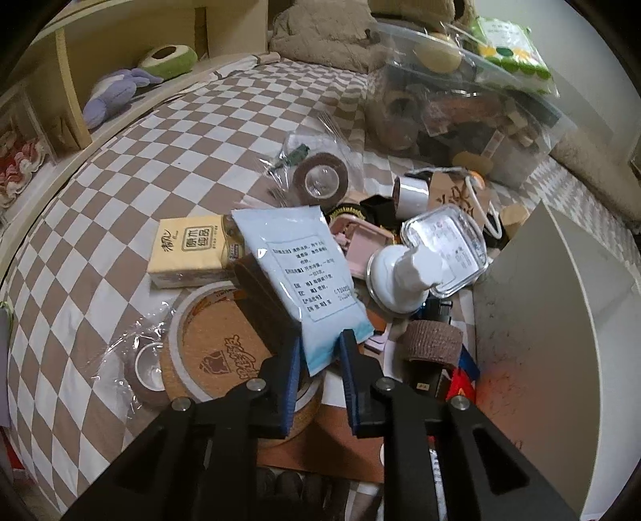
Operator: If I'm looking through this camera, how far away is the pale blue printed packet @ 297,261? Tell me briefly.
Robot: Roughly 0.131 m.
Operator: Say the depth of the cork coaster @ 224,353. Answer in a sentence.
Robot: The cork coaster @ 224,353 sits about 0.125 m away.
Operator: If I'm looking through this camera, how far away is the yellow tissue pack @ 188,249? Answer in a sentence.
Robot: Its depth is about 0.155 m.
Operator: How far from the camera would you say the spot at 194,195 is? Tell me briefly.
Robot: Estimated at 0.220 m.
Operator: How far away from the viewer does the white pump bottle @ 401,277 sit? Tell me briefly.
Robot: Around 0.154 m.
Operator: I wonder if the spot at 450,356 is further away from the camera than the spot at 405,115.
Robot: no
